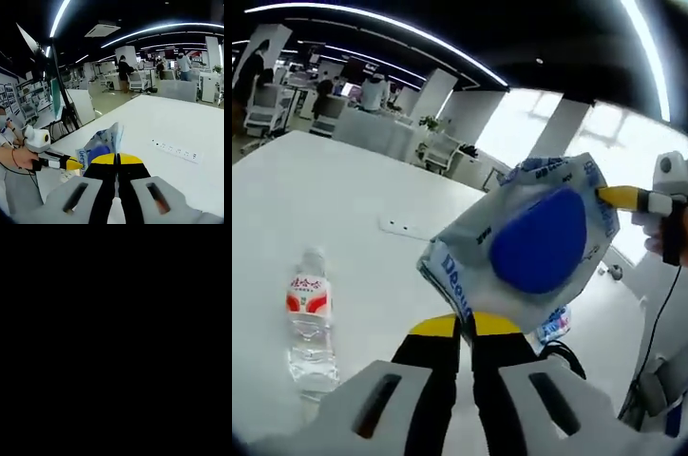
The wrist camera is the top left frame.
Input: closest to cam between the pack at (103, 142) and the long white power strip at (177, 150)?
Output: the pack
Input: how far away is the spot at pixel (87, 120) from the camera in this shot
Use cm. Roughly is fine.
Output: approximately 231 cm
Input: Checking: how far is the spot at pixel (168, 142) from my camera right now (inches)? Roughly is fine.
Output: approximately 16 in
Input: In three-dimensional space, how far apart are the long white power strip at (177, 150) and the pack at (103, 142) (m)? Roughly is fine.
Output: approximately 0.38 m
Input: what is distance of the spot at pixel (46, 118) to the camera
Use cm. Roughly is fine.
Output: approximately 65 cm
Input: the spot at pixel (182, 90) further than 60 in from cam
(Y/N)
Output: N
